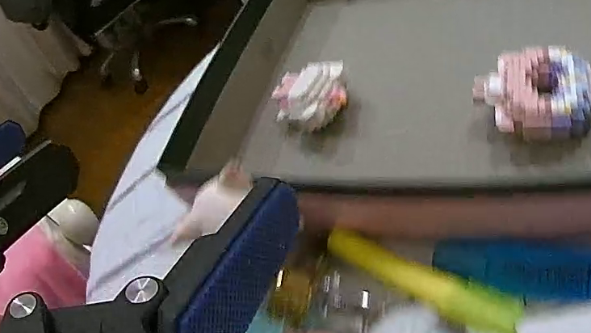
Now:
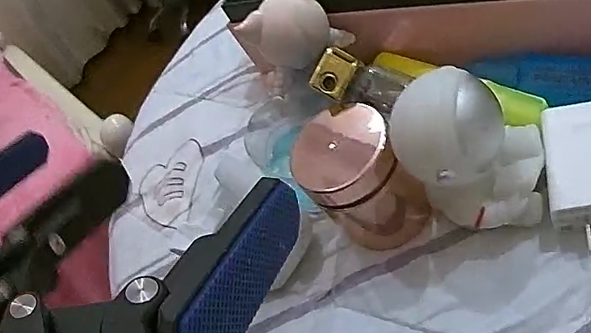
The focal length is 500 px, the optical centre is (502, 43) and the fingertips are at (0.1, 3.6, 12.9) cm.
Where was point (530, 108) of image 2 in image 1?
[504, 313]
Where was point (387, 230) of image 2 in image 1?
out of view
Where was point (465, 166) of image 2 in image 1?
out of view
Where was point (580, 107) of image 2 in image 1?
[557, 321]
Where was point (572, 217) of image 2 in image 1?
out of view
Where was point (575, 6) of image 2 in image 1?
[548, 204]
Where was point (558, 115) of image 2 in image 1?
out of view
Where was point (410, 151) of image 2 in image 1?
out of view
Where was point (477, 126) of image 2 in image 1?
out of view
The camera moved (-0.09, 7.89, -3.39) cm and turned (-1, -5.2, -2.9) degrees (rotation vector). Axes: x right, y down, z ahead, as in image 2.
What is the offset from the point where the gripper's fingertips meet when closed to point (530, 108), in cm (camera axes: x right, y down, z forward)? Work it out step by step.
Same point in image 1: (504, 313)
Lens distortion: too large to triangulate
Depth by eye ≈ 21.5 cm
Right of the camera = (x − centre x) × depth / focal length = (530 − 502) × 21.5 / 500 = 1.2 cm
Down from the camera = (y − centre y) × depth / focal length = (108 − 43) × 21.5 / 500 = 2.8 cm
Offset = (right, down, depth) − fingertips = (1.2, 2.8, 21.5) − (0.1, 3.6, 12.9) = (1.1, -0.8, 8.6) cm
Is that point where the fingertips would close? no
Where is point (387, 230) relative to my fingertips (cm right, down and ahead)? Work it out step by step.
Same point in image 1: out of view, so can't triangulate
Depth by eye ≈ 19.2 cm
Right of the camera ≈ -4.8 cm
Down from the camera ≈ 7.7 cm
Offset = (right, down, depth) − fingertips = (-4.8, 7.7, 19.2) − (0.1, 3.6, 12.9) = (-4.9, 4.1, 6.3) cm
Is that point where the fingertips would close? no
